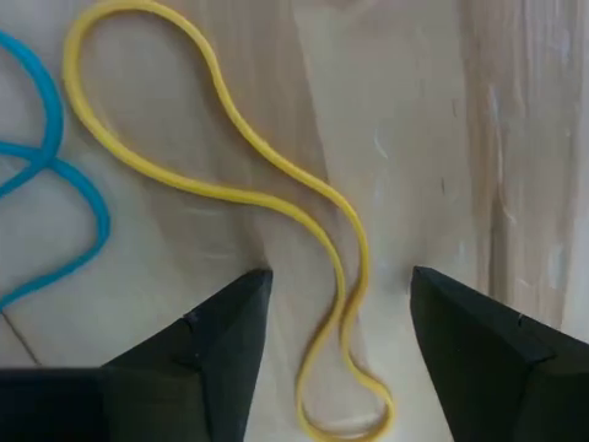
pixel 260,74 z distance from camera:
8 centimetres
pixel 412,351 camera depth:
12 centimetres
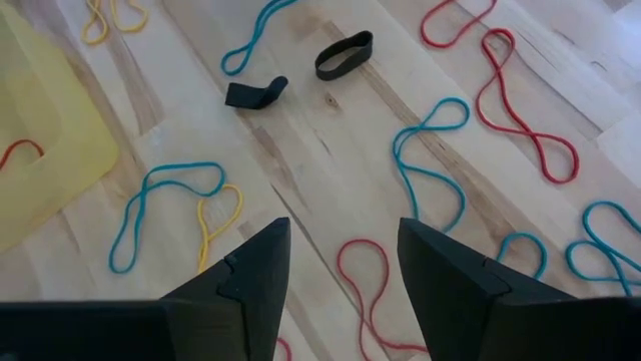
pixel 212,175 z distance from camera:
29 centimetres
pixel 618,271 camera depth:
22 centimetres
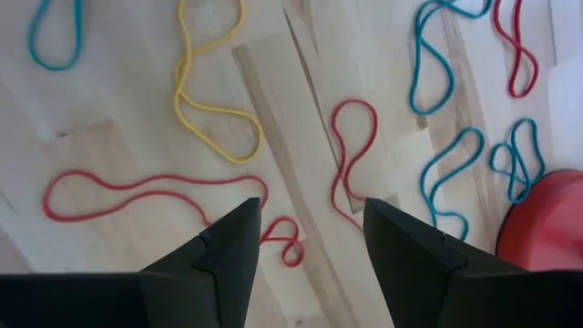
pixel 195,108 z distance from camera:
20 centimetres
pixel 215,118 camera depth:
21 centimetres
